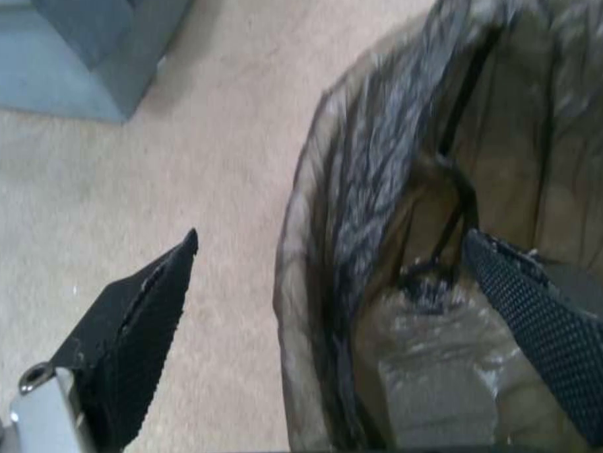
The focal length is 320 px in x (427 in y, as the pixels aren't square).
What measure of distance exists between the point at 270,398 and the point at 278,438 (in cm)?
3.1

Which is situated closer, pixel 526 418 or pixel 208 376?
pixel 526 418

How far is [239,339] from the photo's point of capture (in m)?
0.387

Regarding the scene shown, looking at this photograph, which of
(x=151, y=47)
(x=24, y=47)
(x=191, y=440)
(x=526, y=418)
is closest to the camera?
(x=526, y=418)

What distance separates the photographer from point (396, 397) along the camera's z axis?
1.082 ft

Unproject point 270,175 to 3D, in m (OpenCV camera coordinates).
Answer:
(-0.047, -0.056, 0.488)

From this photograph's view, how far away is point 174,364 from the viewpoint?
0.385 metres

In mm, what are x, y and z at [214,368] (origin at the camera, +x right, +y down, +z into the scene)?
(-102, 124, 377)

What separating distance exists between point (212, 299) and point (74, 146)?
14.76 inches

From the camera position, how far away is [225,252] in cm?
44.3

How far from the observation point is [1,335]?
0.443 m

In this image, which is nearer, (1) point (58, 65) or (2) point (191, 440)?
(2) point (191, 440)

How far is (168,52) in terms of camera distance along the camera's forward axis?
0.642 m

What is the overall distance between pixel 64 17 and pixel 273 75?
30.1 cm

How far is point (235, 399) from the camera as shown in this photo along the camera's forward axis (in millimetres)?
358

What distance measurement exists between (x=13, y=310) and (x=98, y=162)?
0.207m

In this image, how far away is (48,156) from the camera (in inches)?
22.18

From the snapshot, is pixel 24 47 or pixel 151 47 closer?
pixel 24 47

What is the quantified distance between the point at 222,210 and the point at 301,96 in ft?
0.639

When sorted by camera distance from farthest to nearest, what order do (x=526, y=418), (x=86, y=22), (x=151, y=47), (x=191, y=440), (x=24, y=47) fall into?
(x=151, y=47) → (x=24, y=47) → (x=86, y=22) → (x=191, y=440) → (x=526, y=418)

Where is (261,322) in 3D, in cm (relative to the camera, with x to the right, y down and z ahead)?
(-4.8, 8.8, 39.2)

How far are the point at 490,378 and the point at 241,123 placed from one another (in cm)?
43.6

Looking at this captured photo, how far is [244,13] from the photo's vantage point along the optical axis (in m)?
0.658
